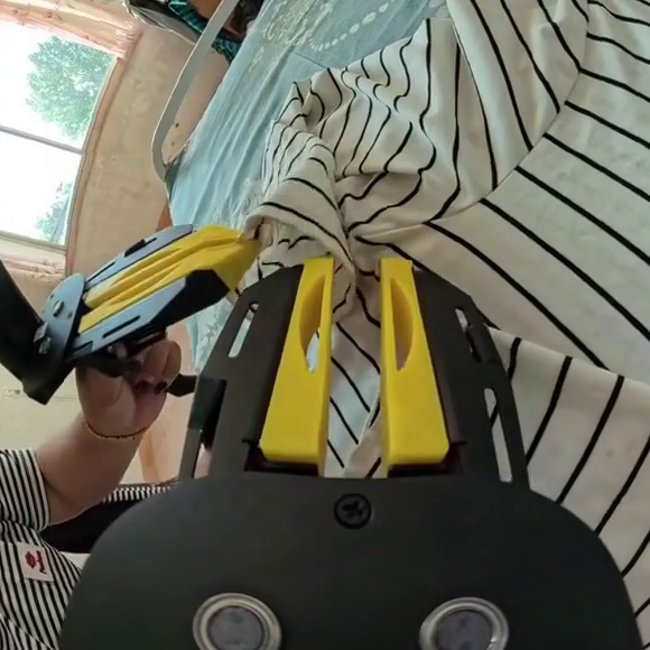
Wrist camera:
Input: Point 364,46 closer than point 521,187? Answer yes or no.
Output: no
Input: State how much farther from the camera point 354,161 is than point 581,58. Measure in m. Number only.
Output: 0.113
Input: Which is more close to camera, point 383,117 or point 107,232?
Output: point 383,117
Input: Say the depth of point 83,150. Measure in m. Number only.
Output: 2.129
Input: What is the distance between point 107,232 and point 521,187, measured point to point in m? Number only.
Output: 3.775
